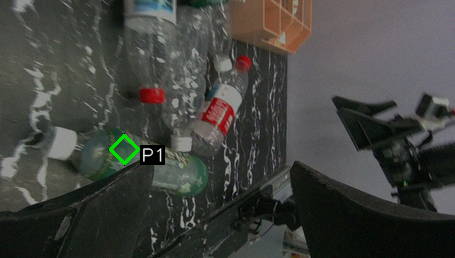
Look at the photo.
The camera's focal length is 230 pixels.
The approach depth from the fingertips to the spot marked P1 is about 6.2 cm.
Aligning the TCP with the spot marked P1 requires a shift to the left.
